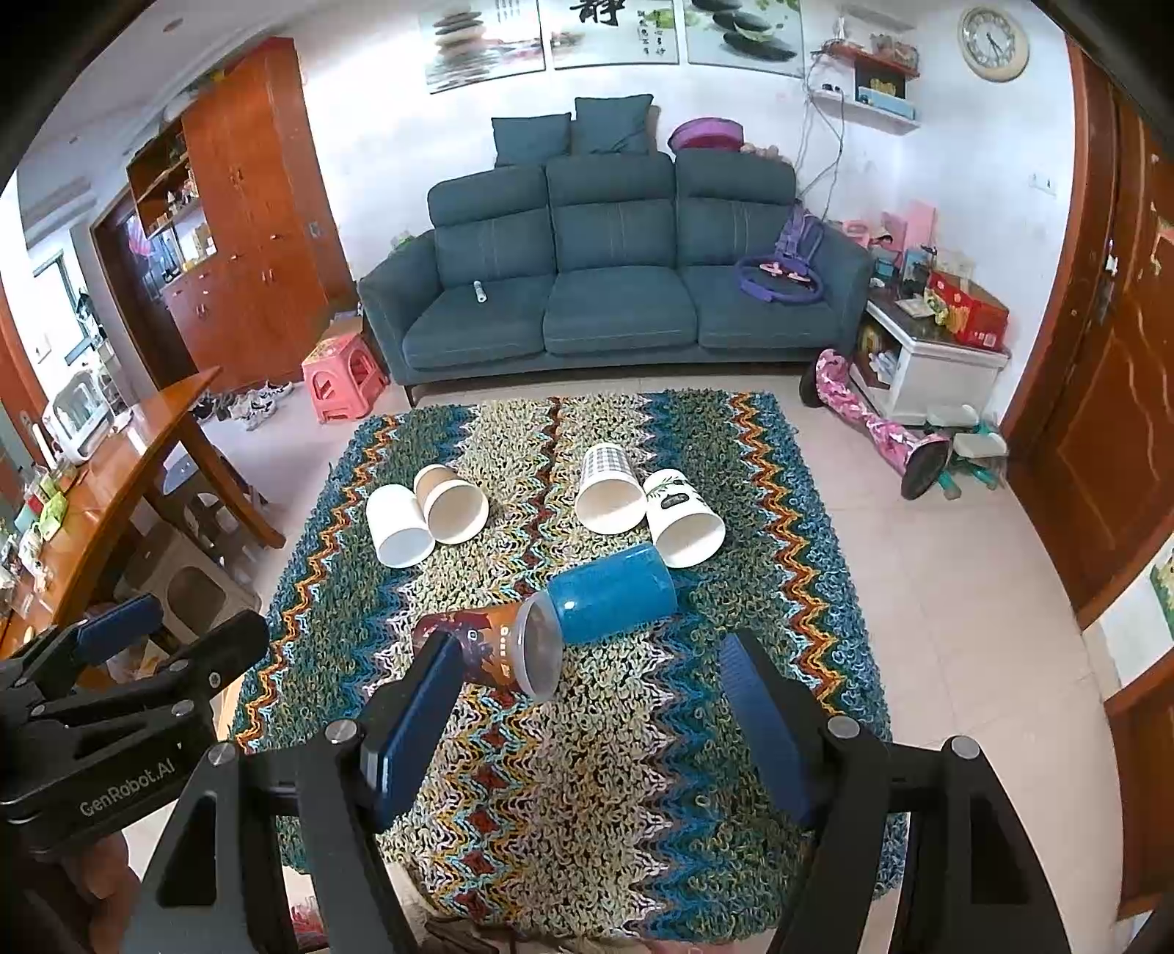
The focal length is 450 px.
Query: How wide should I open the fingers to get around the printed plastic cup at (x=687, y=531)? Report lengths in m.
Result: Approximately 0.06m.
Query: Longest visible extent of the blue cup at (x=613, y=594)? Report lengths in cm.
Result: Approximately 10cm.
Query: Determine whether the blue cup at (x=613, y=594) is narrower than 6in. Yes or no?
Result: Yes.
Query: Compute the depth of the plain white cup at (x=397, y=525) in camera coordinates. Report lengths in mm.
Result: Approximately 436mm.
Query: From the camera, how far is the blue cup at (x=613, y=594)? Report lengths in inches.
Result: Approximately 14in.
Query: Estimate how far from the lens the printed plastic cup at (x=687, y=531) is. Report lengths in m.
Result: Approximately 0.42m.
